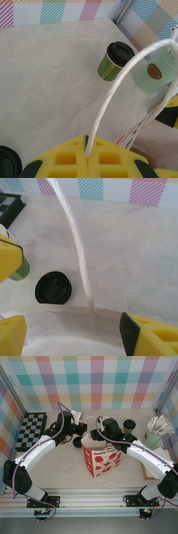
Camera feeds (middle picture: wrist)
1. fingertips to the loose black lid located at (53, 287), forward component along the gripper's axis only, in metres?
about 0.237m
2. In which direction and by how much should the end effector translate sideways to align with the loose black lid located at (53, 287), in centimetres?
4.7cm left
